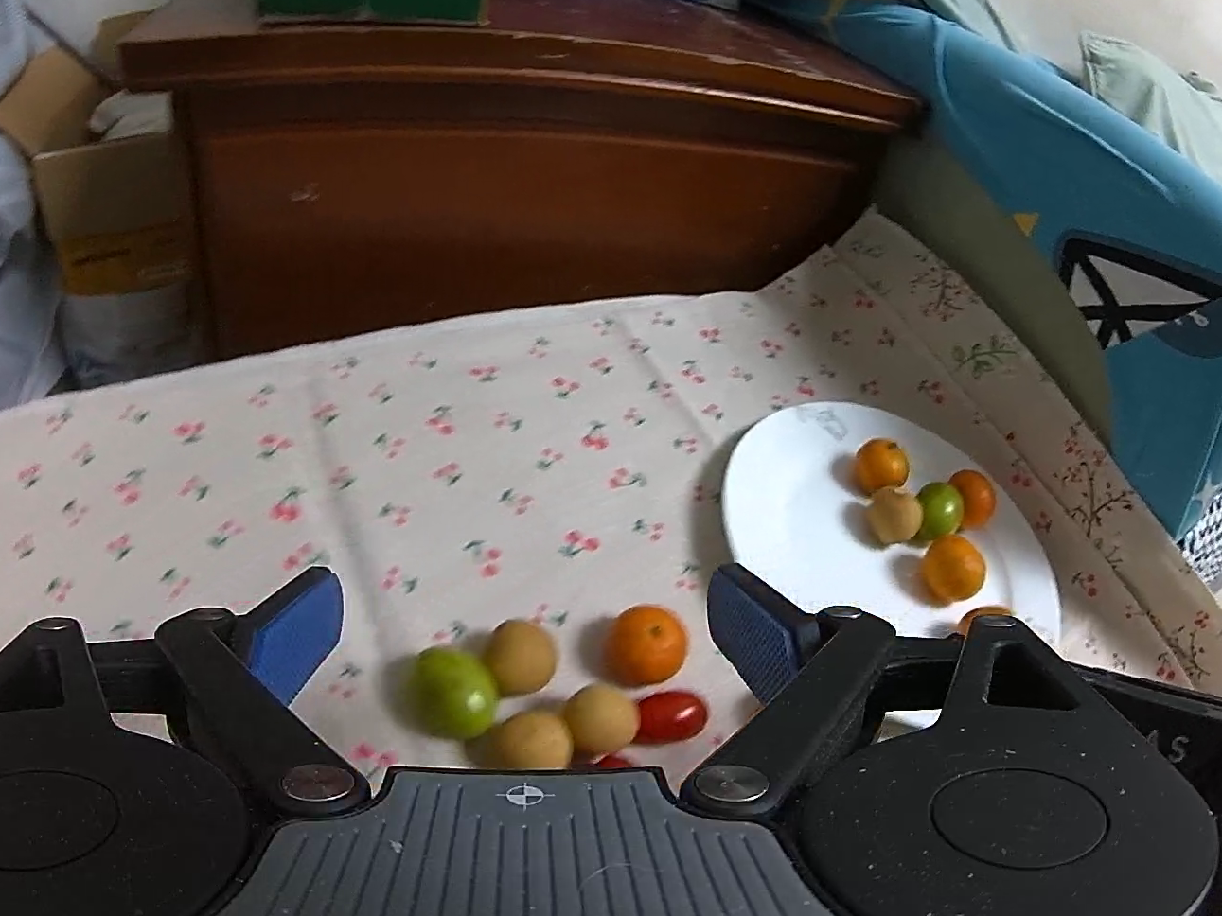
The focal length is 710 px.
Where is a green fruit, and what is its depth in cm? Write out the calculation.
Pixel: (454, 695)
Opposite edges: (409, 688), (498, 699)
Size in pixels = sqrt((498 - 409)^2 + (699 - 688)^2) = 90 px
Real size: about 3.1 cm
Depth = focal length * real size / size in pixels = 710 * 3.1 / 90 = 24.5 cm
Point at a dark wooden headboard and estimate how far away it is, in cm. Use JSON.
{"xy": [607, 139], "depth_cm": 39.0}
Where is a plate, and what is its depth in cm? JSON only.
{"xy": [796, 511], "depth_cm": 33.3}
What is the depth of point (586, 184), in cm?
40.9
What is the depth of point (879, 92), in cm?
38.4
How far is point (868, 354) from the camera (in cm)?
42.5
